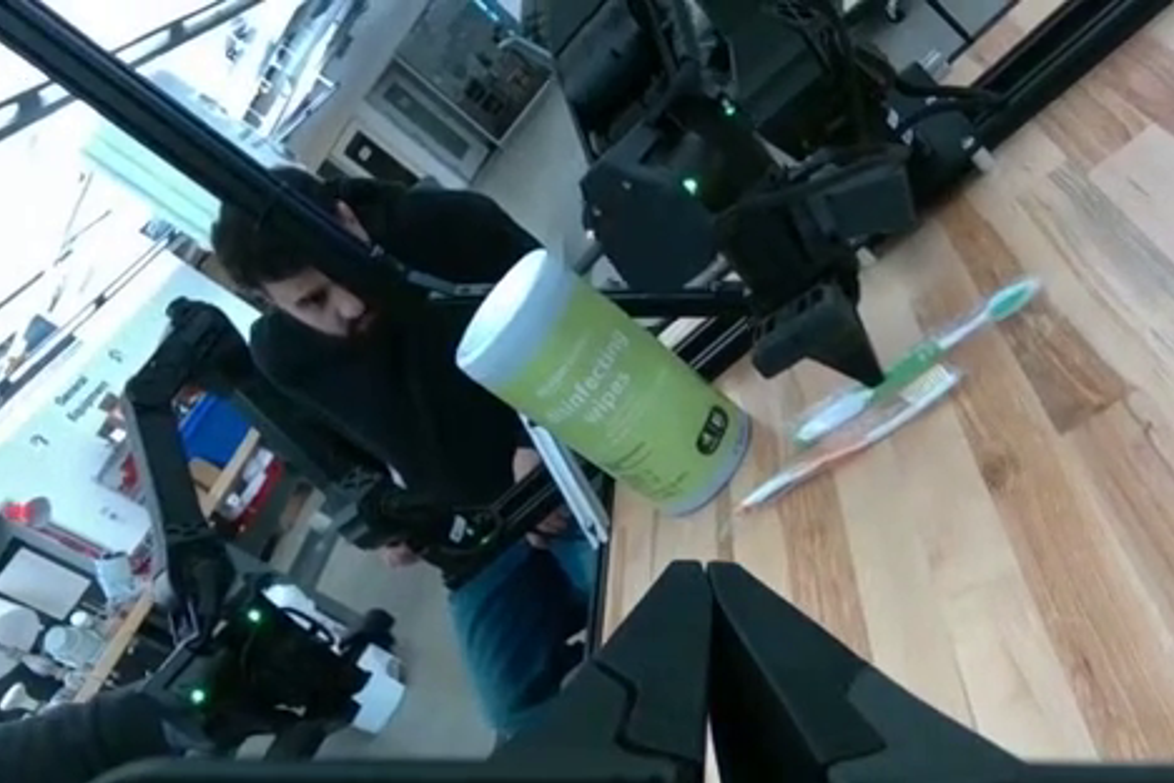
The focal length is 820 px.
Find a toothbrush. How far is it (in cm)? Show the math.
Location: (1014, 297)
Edges: (796, 440), (1040, 281)
Size in pixels = √((1040 - 796)² + (440 - 281)²) = 291 px
Physical size ≈ 18.5 cm
Depth = focal length · physical size / size in pixels = 820 · 18.5 / 291 = 52.1 cm
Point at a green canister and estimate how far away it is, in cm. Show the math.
Location: (558, 352)
Edges: (487, 296), (724, 486)
Size in pixels = √((724 - 487)² + (486 - 296)²) = 304 px
Physical size ≈ 22.8 cm
Depth = focal length · physical size / size in pixels = 820 · 22.8 / 304 = 61.5 cm
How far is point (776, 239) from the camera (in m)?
0.470
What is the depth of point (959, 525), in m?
0.432
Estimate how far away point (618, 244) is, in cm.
42.4
